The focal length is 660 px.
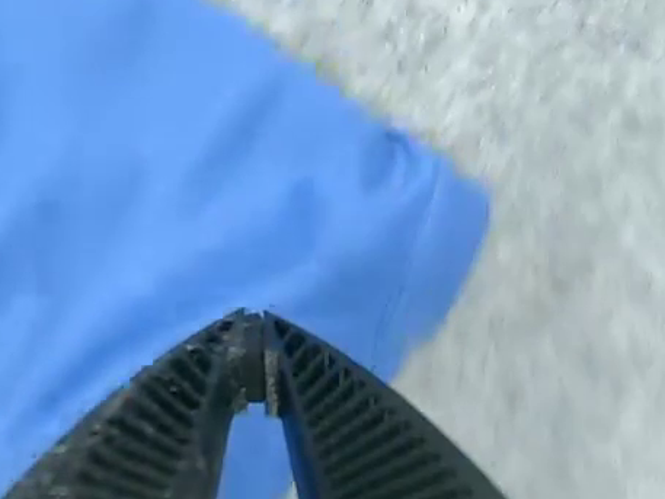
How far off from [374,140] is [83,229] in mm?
94

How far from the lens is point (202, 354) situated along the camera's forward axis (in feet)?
0.381

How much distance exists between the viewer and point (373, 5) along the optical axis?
0.681 ft

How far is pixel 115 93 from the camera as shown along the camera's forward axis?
0.188 metres

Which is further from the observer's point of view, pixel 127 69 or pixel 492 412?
pixel 492 412

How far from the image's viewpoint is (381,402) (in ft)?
0.344

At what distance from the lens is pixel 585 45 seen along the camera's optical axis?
233 mm

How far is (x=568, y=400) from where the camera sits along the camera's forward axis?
0.832 ft

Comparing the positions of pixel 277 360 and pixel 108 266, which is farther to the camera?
pixel 108 266

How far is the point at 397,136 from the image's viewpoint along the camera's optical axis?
0.704 feet

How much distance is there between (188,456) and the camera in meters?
0.092

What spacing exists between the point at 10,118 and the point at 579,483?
0.238 meters

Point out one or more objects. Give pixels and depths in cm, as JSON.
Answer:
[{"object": "blue shirt", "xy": [70, 205], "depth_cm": 18.9}]

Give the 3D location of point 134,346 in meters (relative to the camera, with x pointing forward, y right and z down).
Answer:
(0.199, -0.060, 0.030)

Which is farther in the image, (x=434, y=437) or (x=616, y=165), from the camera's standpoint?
(x=616, y=165)

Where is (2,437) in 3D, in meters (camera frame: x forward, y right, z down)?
(0.192, -0.097, 0.055)

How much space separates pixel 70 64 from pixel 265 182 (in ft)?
0.213

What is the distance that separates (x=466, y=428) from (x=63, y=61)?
17.9 cm
